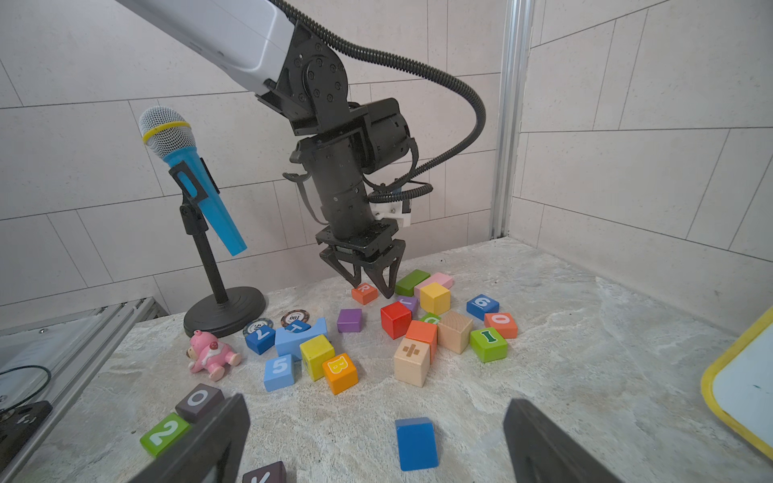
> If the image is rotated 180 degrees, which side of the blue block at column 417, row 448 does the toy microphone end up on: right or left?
right
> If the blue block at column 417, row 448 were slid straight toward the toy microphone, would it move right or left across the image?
left
